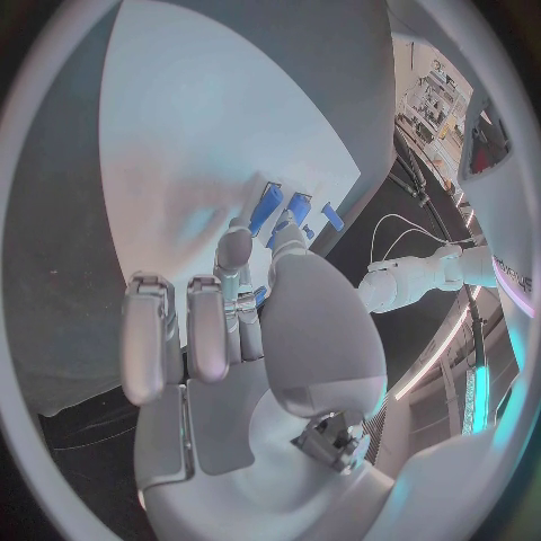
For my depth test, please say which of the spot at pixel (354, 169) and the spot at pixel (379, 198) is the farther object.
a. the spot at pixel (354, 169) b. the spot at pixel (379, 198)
b.
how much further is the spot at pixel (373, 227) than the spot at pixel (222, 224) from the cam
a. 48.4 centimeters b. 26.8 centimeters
a.
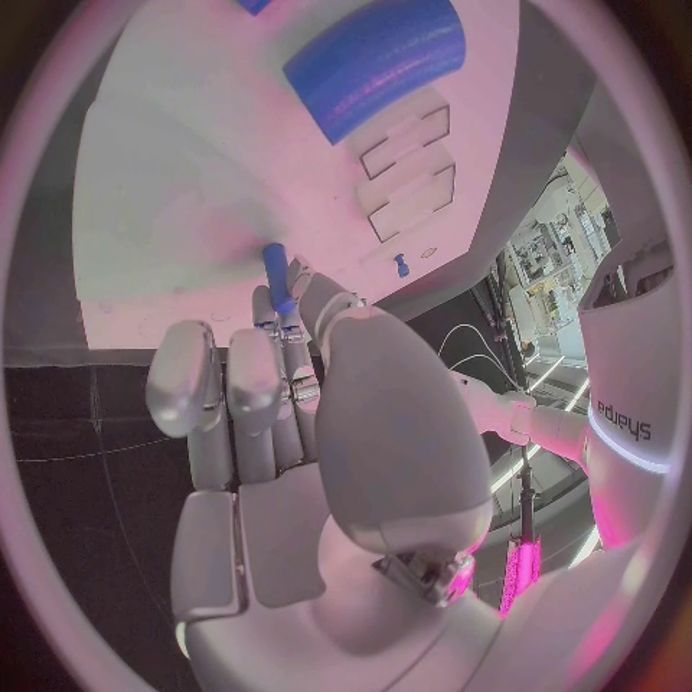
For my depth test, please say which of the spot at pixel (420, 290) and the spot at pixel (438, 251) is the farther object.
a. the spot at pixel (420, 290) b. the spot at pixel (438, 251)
a.
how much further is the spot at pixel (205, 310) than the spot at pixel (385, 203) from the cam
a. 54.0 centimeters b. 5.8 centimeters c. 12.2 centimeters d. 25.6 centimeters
b.
